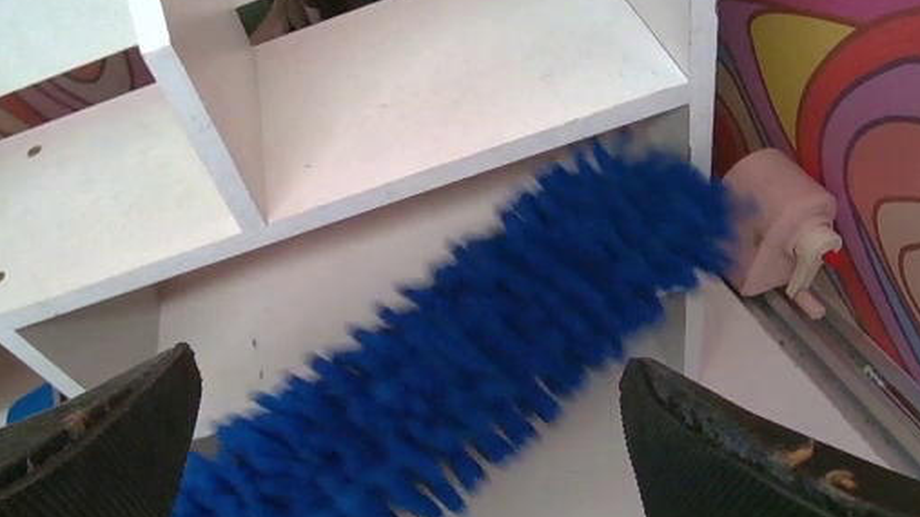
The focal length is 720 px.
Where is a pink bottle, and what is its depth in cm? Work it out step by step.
Position in the image: (788, 236)
Edges: (780, 150), (785, 292)
Apparent size = sqrt((785 - 780)^2 + (292 - 150)^2) = 142 px
Physical size ≈ 9.9 cm
Depth = focal length * physical size / apparent size = 720 * 9.9 / 142 = 50.2 cm
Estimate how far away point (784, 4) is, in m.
0.43
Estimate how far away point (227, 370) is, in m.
0.43
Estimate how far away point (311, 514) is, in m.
0.26
